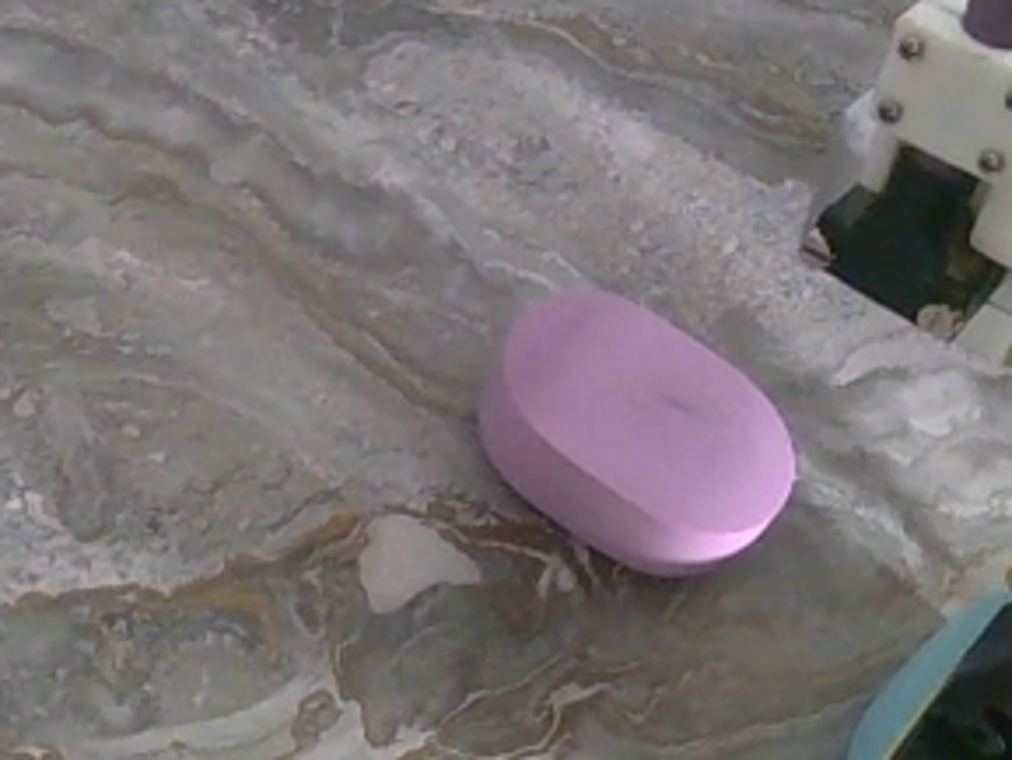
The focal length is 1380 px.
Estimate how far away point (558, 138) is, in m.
0.316
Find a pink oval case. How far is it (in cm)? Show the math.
Pixel: (625, 425)
Endpoints: (501, 348), (769, 527)
Size in the image = √((769 − 501)² + (527 − 348)²) = 322 px
True size ≈ 5.8 cm
Depth = focal length × true size / size in the image = 1380 × 5.8 / 322 = 24.9 cm
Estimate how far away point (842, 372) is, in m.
0.306
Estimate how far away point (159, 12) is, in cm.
29.7
